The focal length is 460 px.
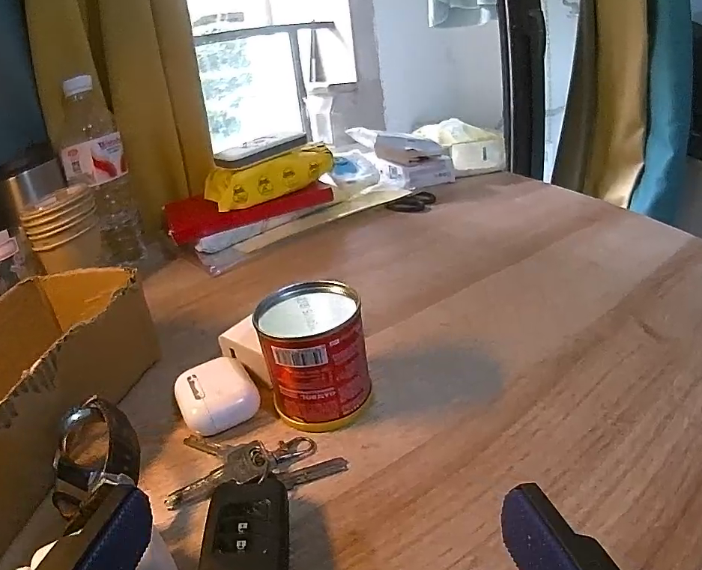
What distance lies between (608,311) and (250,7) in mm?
2321

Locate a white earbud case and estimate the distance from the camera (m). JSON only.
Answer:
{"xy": [217, 398], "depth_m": 0.237}

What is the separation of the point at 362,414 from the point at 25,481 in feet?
0.62

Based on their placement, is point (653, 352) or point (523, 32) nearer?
point (653, 352)

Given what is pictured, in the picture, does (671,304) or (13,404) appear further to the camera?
(671,304)

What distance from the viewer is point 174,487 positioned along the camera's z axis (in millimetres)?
206

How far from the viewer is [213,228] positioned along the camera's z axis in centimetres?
45.9

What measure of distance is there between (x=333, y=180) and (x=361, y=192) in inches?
1.46

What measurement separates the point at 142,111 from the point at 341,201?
25.1cm

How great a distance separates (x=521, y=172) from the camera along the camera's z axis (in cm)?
108.2

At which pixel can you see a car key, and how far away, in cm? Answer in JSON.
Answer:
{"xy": [245, 547], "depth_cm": 15.3}

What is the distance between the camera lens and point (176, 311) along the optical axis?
371 millimetres

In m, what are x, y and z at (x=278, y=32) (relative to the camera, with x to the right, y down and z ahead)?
(-0.340, -1.285, 2.064)

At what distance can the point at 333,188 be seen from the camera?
52.1cm

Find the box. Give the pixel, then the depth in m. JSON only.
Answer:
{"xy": [34, 345], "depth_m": 0.299}

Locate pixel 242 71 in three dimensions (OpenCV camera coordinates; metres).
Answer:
(-0.515, -1.077, 2.086)

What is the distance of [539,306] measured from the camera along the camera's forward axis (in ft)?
1.04

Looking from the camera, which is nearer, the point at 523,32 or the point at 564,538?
the point at 564,538

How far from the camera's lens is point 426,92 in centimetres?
236.8

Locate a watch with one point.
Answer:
[101,450]

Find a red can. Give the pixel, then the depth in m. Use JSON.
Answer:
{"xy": [315, 360], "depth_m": 0.215}

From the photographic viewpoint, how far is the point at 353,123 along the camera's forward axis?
2.27 metres
